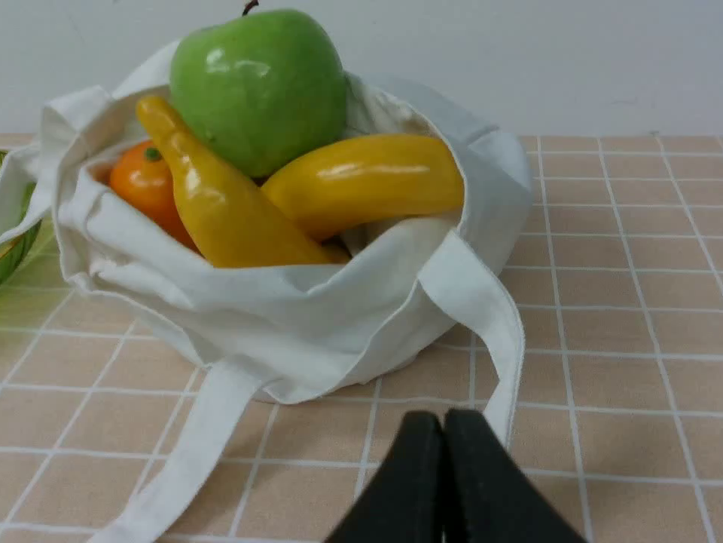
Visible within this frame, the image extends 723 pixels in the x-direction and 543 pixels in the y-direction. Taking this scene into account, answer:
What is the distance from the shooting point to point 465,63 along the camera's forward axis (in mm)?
514

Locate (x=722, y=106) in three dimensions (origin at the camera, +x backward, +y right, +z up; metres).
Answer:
(-0.520, 0.282, 0.129)

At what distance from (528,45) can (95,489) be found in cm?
40.5

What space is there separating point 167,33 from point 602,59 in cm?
32.2

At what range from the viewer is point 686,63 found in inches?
19.59

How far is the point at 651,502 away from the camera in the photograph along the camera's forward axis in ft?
0.34

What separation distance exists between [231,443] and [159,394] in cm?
5.4

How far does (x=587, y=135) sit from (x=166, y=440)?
0.40 meters

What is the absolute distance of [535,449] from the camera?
0.29 metres

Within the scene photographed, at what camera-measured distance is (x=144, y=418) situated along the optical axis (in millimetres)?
326

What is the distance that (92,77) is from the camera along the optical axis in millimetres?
555

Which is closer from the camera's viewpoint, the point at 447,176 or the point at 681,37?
the point at 447,176

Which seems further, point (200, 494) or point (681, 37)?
point (681, 37)

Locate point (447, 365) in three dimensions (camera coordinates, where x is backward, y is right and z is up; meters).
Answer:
(-0.344, 0.044, -0.048)

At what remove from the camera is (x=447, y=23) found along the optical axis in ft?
1.62

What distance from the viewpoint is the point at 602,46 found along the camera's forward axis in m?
0.49

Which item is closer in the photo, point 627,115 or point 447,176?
point 447,176

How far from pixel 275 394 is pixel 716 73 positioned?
41.4 cm

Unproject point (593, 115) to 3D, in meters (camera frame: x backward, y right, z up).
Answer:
(-0.531, 0.183, 0.123)

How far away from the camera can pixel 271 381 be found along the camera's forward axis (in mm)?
310

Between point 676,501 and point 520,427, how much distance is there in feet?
0.73
